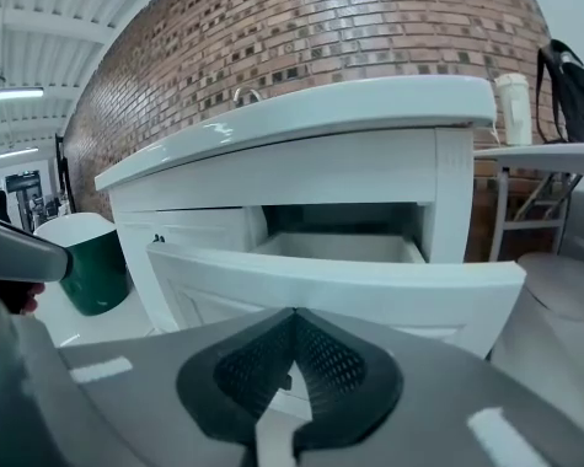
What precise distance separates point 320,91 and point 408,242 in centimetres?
25.6

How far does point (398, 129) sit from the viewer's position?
17.7cm

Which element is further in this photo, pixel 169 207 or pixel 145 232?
pixel 145 232

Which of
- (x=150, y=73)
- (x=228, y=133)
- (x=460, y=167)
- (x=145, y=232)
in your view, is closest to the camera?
(x=460, y=167)

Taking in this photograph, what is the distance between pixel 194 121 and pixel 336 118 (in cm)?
96.3

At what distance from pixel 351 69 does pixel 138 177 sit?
0.77 metres

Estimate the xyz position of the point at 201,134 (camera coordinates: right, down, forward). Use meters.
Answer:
(-0.139, -0.146, 0.240)

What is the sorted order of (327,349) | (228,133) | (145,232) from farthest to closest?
(145,232) > (228,133) > (327,349)

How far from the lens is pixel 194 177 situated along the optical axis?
0.31 meters

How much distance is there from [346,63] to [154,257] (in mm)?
804

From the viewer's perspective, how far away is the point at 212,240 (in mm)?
352

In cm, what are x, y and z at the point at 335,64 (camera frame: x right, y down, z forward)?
(15.8, -62.5, 51.7)

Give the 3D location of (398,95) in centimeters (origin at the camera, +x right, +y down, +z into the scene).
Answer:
(10.9, -13.9, 14.1)

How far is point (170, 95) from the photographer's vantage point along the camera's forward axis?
0.81 metres

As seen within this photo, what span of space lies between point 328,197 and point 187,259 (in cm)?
17.8

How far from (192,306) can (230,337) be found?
11.0 cm

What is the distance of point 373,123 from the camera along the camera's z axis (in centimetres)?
17.0

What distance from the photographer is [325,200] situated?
9.44 inches

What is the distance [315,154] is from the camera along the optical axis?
0.22 metres

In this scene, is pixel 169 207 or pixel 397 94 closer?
pixel 397 94

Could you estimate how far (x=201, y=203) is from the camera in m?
0.33

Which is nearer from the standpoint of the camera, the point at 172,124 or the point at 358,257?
the point at 358,257

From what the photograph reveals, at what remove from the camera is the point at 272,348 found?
88 millimetres
